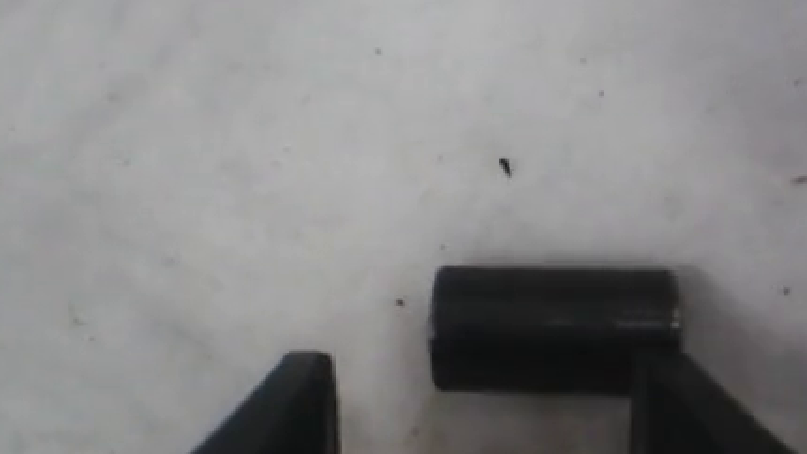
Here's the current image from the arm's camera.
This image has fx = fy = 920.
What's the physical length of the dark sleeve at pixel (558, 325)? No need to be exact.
Approximately 3cm
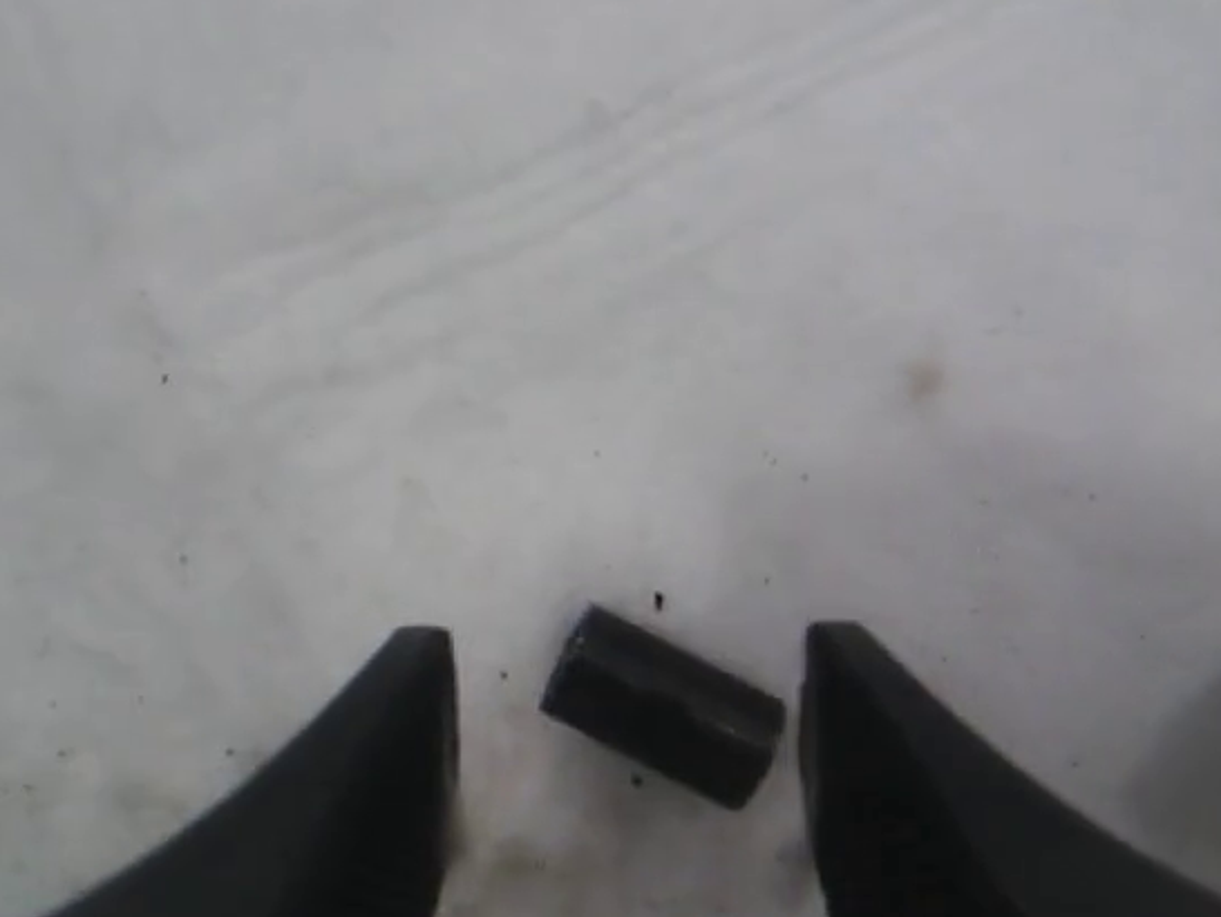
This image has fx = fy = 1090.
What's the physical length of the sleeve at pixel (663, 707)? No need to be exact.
Approximately 4cm
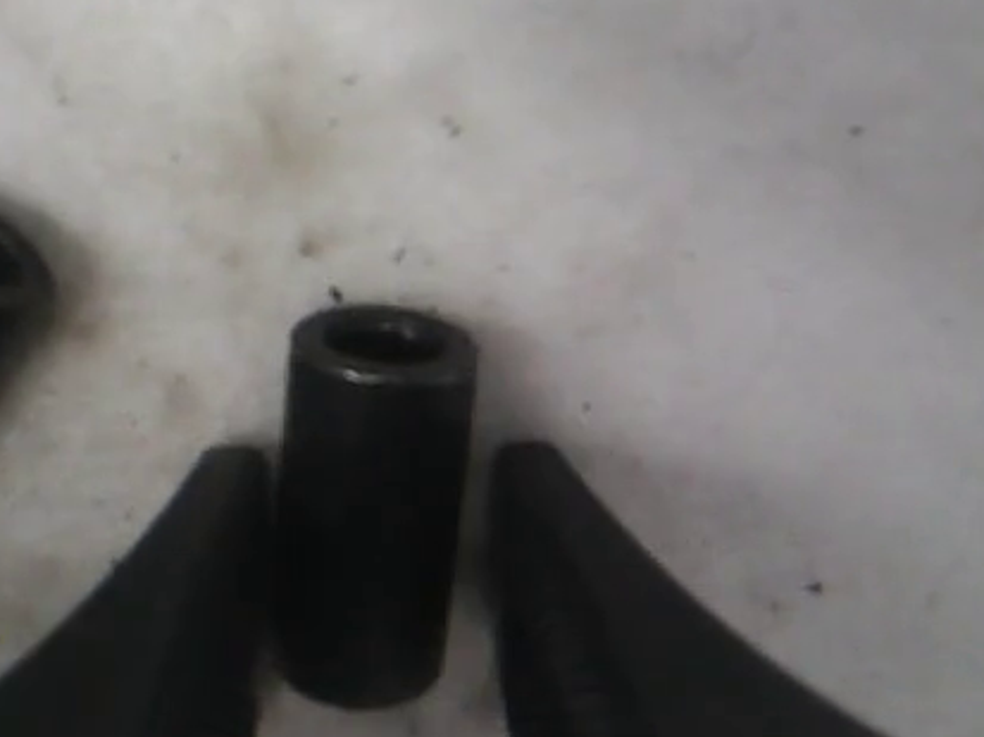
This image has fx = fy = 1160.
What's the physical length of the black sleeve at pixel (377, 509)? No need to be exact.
Approximately 4cm
